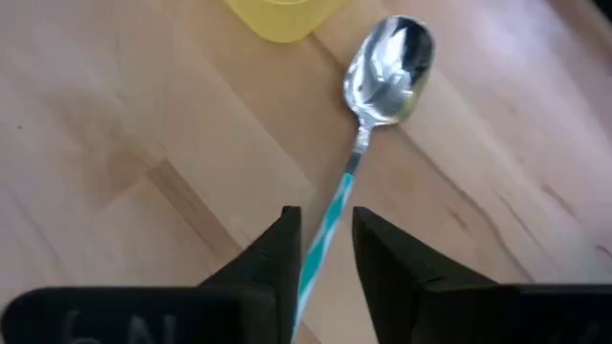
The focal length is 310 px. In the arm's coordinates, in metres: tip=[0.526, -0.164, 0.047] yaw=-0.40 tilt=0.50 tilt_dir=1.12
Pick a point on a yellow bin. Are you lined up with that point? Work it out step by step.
Yellow bin: pixel (277, 14)
Going straight down, the gripper lands at: (325, 220)
Error right in the image: about -0.023 m
Error up in the image: about 0.098 m
Image right, in the arm's axes = (cos(yaw), sin(yaw)) = (cos(-0.40), sin(-0.40)) = (0.921, -0.389)
Image up, in the arm's axes = (-sin(yaw), cos(yaw)) = (0.389, 0.921)
Move = error right * image right + error up * image up = -0.023 * (0.921, -0.389) + 0.098 * (0.389, 0.921) = (0.017, 0.099) m
Target = tip + move = (0.526, -0.164) + (0.017, 0.099) = (0.543, -0.065) m
Length of the move = sqrt(0.017^2 + 0.099^2) = 0.100 m
Lined up (within 0.02 m)? 0.100 >= 0.02, so no
